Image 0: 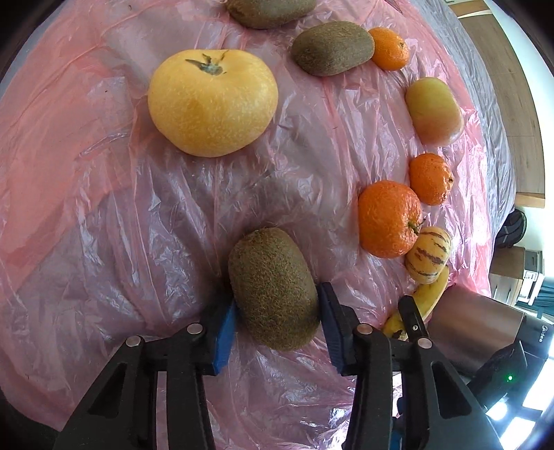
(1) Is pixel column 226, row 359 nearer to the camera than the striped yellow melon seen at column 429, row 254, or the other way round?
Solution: pixel column 226, row 359
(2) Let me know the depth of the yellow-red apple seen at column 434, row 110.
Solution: It's roughly 4.7 in from the lens.
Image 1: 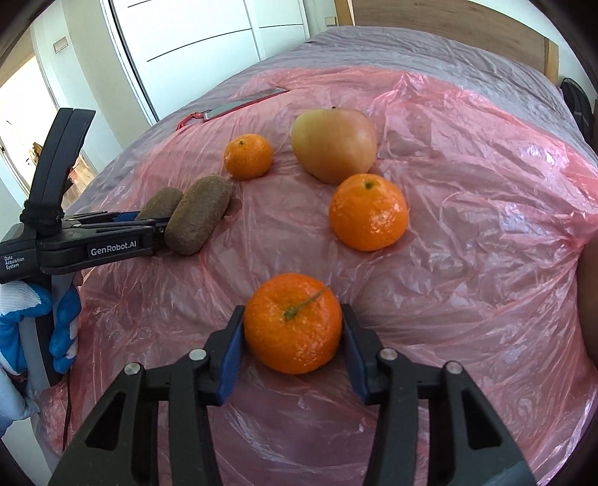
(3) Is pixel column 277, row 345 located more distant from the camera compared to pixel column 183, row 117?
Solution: No.
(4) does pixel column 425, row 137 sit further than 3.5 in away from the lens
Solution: Yes.
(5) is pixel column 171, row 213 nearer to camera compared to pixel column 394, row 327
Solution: No.
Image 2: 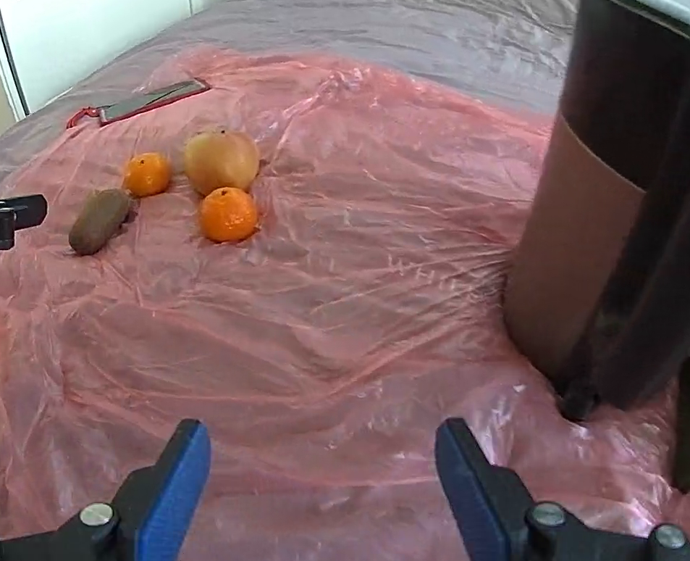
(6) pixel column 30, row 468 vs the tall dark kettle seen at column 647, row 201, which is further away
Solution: It would be pixel column 30, row 468.
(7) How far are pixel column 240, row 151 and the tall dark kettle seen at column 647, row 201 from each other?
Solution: The distance is about 12.6 in.
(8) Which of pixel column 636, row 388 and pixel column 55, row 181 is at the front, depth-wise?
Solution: Pixel column 636, row 388.
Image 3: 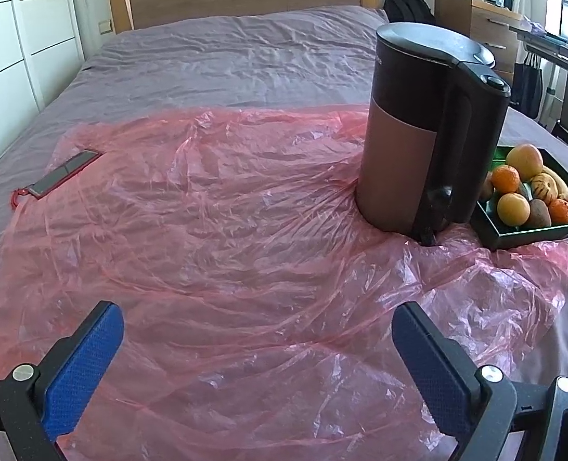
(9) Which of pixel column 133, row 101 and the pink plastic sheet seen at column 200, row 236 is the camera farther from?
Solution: Pixel column 133, row 101 is further away.
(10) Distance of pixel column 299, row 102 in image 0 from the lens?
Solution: Maybe 4.0 in.
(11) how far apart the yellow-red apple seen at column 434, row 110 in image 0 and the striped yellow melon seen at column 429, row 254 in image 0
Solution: My estimate is 4.8 in.
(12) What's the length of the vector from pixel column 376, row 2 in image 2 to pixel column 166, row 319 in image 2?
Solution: Around 40.4 in, point to point.
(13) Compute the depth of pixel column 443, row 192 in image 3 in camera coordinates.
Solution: Roughly 12.2 in from the viewpoint.
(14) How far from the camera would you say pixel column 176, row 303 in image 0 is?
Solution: 3.5 in or so.
